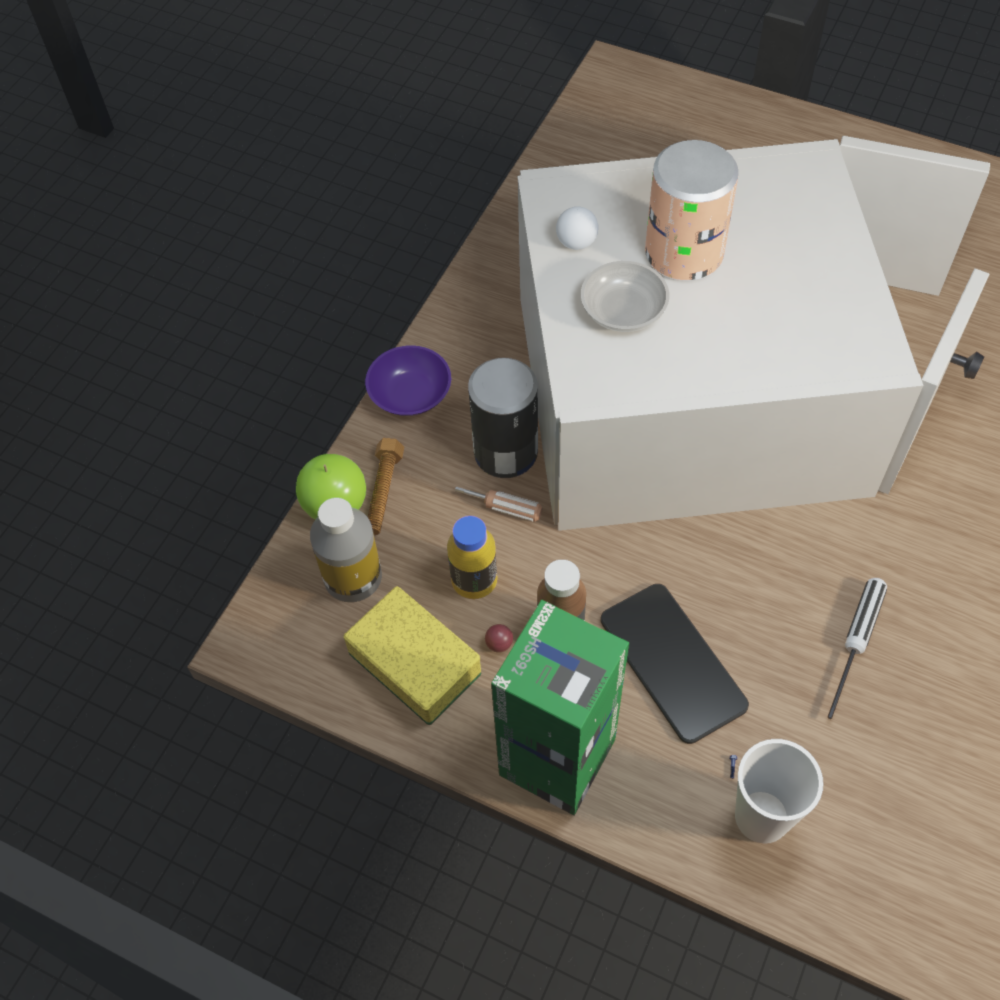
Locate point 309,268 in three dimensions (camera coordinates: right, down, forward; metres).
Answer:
(-0.401, -0.488, 2.655)

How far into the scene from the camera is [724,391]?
3.625 ft

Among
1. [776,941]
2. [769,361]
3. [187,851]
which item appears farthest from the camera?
[187,851]

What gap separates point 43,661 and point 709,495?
1.428 m

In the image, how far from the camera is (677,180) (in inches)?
42.79

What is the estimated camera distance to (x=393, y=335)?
2556mm

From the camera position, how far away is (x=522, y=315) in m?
1.395

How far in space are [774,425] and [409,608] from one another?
372 mm

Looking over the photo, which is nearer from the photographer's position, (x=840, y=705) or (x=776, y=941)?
(x=776, y=941)

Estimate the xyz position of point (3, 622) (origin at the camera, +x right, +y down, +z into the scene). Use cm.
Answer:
(-88.4, 21.8, 224.3)

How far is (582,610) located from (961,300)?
447 millimetres

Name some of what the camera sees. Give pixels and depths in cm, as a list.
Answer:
- bottle [472, 558]: 115.4 cm
- bowl [625, 296]: 115.9 cm

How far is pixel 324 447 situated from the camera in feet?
7.934

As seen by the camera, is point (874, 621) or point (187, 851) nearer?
point (874, 621)

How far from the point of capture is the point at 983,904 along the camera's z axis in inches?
41.47

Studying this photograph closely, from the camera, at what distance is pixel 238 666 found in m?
1.185

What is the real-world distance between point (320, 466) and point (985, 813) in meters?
0.682

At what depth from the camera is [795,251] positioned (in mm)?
1186
